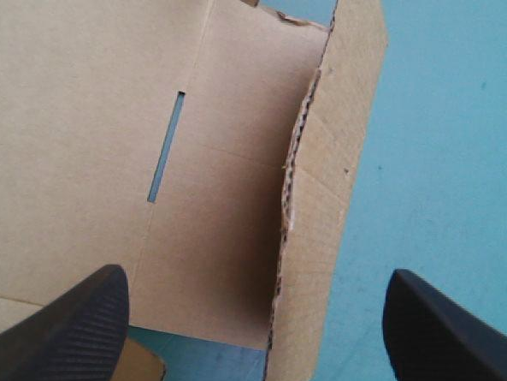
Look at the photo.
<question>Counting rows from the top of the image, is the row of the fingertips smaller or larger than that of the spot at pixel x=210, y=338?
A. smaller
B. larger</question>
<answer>A</answer>
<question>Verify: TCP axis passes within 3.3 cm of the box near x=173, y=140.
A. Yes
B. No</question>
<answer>B</answer>
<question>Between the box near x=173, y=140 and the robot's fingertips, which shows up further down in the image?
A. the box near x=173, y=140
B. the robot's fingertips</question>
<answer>B</answer>
